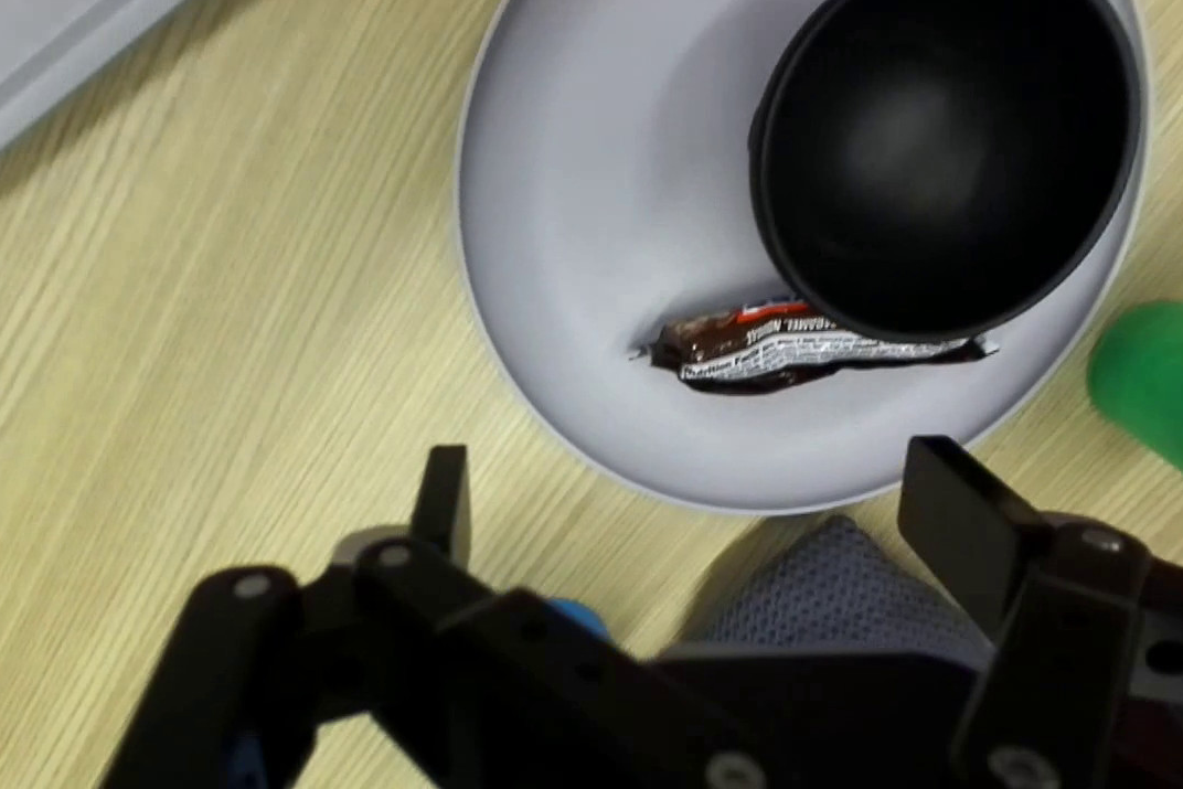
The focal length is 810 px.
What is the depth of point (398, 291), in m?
0.326
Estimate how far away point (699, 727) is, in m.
0.074
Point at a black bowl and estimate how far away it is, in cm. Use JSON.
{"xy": [947, 123], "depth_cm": 29.8}
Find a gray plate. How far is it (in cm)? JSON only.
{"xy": [608, 235], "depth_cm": 31.9}
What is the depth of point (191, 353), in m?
0.329
